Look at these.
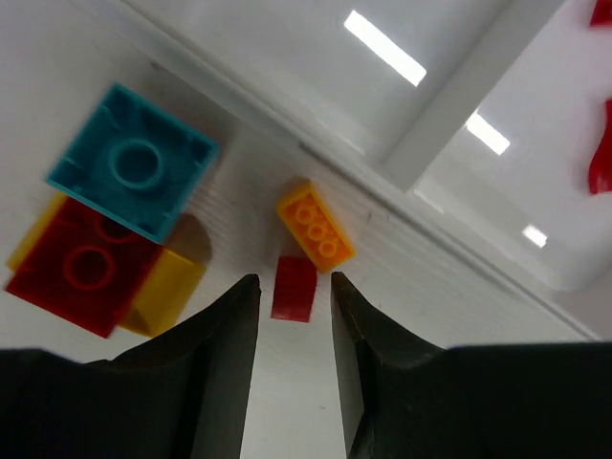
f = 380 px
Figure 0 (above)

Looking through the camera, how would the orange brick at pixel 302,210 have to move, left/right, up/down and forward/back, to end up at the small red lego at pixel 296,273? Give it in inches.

Left by 0 inches, down by 1 inch, forward by 0 inches

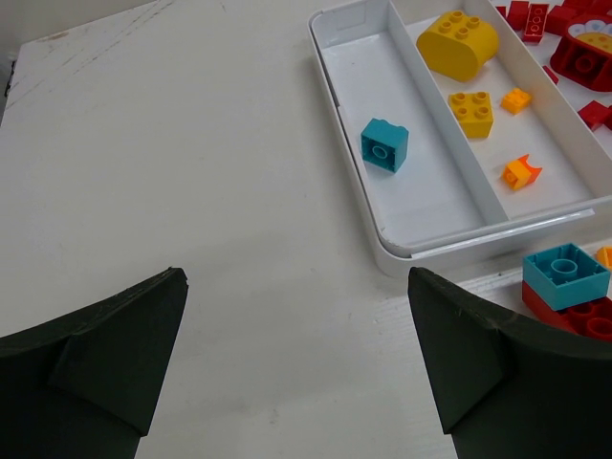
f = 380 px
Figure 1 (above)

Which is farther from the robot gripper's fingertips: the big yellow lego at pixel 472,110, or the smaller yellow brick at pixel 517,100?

The smaller yellow brick

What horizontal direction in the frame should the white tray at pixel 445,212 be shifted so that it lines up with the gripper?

Left

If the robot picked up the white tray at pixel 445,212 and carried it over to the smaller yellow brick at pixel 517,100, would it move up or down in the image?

Up

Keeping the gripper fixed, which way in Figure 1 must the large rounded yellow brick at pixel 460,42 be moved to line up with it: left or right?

Left

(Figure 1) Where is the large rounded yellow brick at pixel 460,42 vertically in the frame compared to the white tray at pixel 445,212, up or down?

Up

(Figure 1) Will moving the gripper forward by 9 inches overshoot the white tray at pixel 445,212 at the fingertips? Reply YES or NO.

YES

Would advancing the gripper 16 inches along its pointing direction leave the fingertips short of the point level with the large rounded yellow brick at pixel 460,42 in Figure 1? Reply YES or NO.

NO

